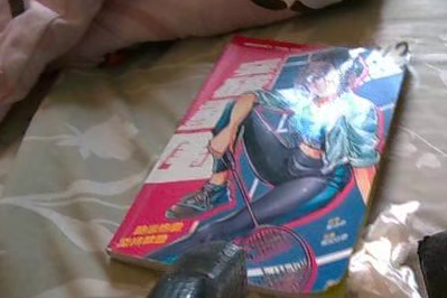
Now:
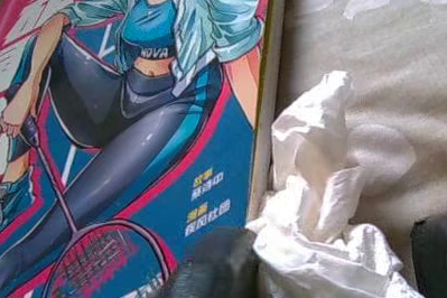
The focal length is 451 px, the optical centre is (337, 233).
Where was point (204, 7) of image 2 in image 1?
[345, 130]
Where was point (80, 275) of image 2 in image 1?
[258, 248]
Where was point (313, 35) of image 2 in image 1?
[398, 168]
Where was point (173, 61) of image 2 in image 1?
[323, 153]
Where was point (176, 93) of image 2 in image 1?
[323, 172]
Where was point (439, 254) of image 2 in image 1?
on the gripper
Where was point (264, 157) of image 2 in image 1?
[368, 225]
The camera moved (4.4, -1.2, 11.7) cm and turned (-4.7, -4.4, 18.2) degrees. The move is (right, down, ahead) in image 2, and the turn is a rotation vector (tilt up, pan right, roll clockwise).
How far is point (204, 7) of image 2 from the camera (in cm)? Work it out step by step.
In image 1: (345, 130)
Lens distortion: small
Corrected for the turn = (345, 130) rotated by (4.7, 4.4, -18.2) degrees = (340, 88)
Parallax in x = 340 - 204 = 136 px
Pixels from centre = 340 - 337 = 3 px
Depth = (focal length × move right - pixels from centre × move ahead) / parallax = (451 × 4.4 - 3 × 11.7) / 136 = (1984.4 - 35.1) / 136 = 1949.3 / 136 = 14.3 cm
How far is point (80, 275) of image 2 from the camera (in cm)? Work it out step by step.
In image 1: (258, 248)
Lens distortion: small
Corrected for the turn = (258, 248) rotated by (4.7, 4.4, -18.2) degrees = (296, 230)
Parallax in x = 296 - 80 = 216 px
Pixels from centre = 296 - 337 = -41 px
Depth = (focal length × move right - pixels from centre × move ahead) / parallax = (451 × 4.4 - (-41) × 11.7) / 216 = (1984.4 - (-479.7)) / 216 = 2464.1 / 216 = 11.4 cm
